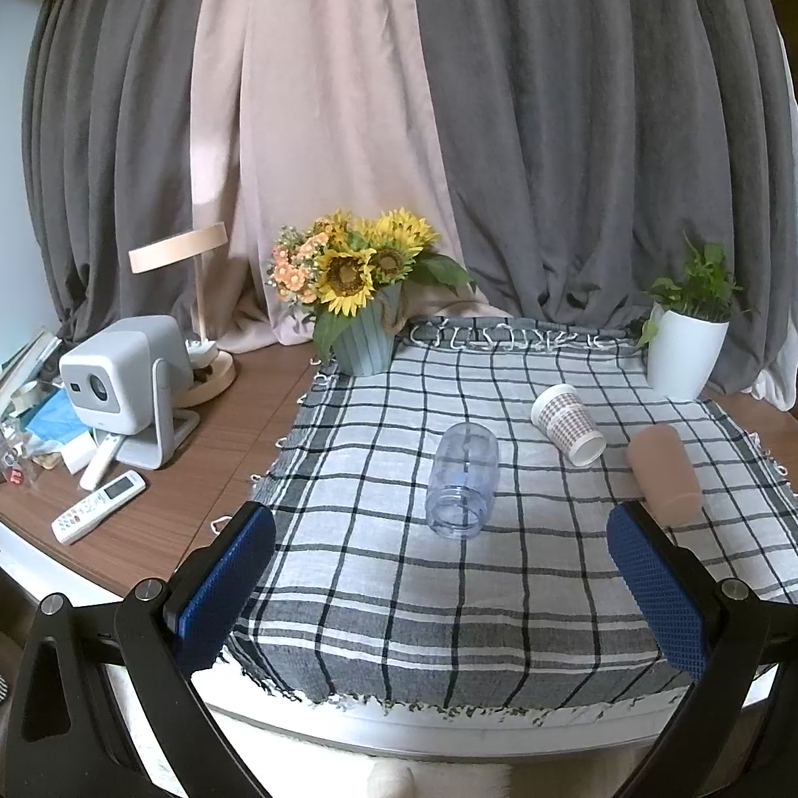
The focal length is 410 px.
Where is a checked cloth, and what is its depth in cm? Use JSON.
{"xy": [420, 575], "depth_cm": 35.4}
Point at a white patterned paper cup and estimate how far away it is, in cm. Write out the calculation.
Position in the image: (568, 424)
Edges: (552, 443), (587, 409)
Apparent span = √((587 - 552)² + (443 - 409)²) = 49 px
Actual span ≈ 6.2 cm
Distance from the camera = focal length × actual span / apparent span = 410 × 6.2 / 49 = 51.9 cm
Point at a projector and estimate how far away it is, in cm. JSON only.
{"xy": [124, 384], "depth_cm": 38.6}
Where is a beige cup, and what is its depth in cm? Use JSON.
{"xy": [666, 473], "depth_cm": 39.3}
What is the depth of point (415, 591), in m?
0.338
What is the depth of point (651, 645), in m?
0.269
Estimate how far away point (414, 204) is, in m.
0.665
